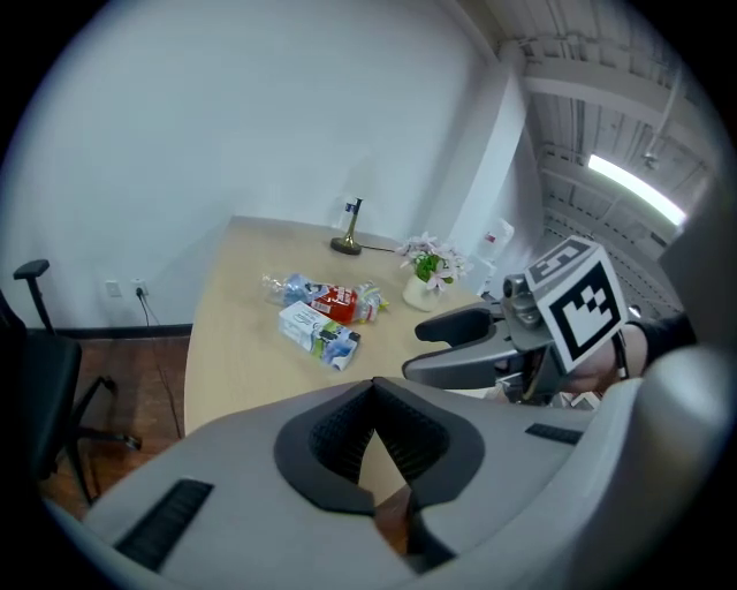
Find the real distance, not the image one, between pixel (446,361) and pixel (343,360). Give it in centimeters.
~14.0cm
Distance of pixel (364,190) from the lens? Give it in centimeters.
It's roughly 56.1cm from the lens.
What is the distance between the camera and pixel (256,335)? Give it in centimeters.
Depth: 22.8cm.
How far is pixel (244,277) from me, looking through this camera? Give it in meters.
I'd say 0.330m.
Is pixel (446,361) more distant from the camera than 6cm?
yep
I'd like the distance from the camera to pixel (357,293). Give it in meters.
The camera is 0.358m from pixel (357,293).
